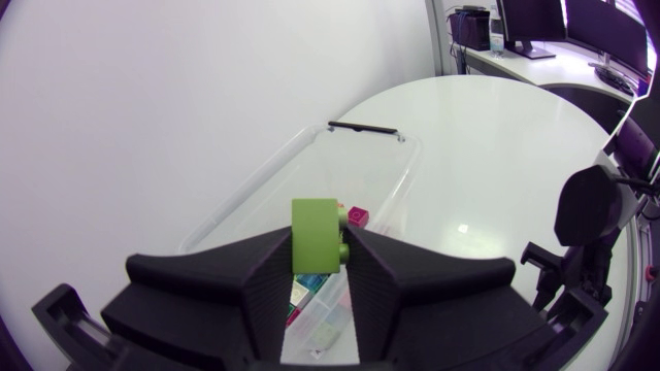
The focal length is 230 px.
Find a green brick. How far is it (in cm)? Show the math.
Pixel: (315, 235)
Opposite edges: (318, 198), (320, 275)
Size in pixels = √((320 − 318)² + (275 − 198)²) = 77 px
True size ≈ 3.2 cm
Distance = focal length × true size / size in pixels = 230 × 3.2 / 77 = 9.6 cm
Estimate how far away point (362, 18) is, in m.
0.718
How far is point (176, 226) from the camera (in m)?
0.449
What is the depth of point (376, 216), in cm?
19.5
